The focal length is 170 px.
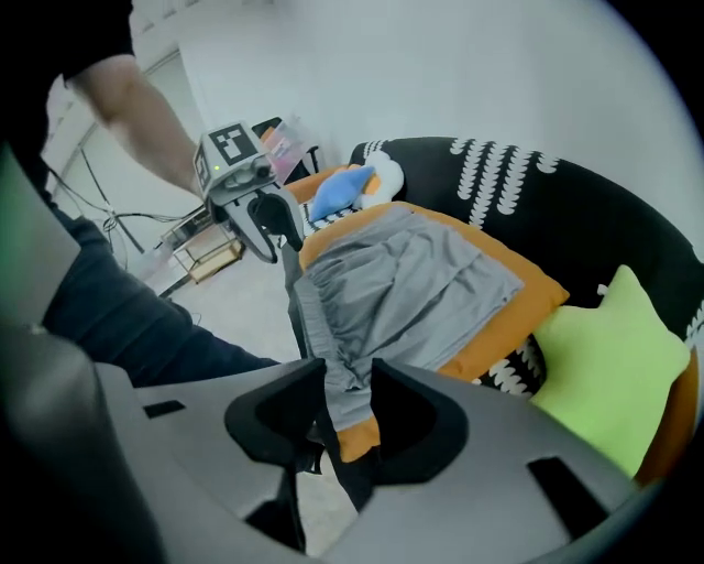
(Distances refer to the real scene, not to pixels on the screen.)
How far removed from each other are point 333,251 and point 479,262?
20.6cm

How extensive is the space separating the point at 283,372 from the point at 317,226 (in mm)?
706

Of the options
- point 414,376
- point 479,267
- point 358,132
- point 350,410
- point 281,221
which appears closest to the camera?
point 414,376

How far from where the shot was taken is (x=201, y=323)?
40.78 inches

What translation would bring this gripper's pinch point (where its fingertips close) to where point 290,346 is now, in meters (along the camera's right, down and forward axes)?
(-0.312, 0.288, 0.691)

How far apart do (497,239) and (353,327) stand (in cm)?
44.9

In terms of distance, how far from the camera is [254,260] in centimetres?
142.5

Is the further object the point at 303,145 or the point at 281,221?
the point at 303,145

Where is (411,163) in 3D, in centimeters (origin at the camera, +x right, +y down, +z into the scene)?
(23.1, -45.7, 54.7)

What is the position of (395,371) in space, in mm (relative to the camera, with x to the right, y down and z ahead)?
(24, 52, 86)

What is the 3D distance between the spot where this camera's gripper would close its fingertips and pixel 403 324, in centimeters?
8.3

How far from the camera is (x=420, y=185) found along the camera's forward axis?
1.795 feet

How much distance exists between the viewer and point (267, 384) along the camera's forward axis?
0.066m

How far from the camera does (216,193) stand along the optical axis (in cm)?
16.6

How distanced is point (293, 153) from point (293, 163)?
0.241 ft

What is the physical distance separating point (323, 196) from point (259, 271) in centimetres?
94.7

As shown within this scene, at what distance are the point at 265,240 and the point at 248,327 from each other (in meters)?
0.975

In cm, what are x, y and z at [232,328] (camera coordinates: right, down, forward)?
(-80.3, 32.2, 94.6)

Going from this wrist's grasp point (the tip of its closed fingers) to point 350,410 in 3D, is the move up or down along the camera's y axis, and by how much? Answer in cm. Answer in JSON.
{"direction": "down", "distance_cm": 7.4}

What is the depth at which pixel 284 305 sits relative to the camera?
98.7 centimetres

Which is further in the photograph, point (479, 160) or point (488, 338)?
point (479, 160)

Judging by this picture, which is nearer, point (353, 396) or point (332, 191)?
point (353, 396)

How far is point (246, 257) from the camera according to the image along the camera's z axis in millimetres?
1507

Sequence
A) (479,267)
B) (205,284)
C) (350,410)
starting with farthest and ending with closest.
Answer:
(205,284) → (479,267) → (350,410)

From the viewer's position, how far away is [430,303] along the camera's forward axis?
16.8 centimetres

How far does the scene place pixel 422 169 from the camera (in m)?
0.512

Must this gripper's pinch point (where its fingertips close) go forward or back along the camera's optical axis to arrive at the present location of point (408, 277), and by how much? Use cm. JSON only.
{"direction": "forward", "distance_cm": 8.3}
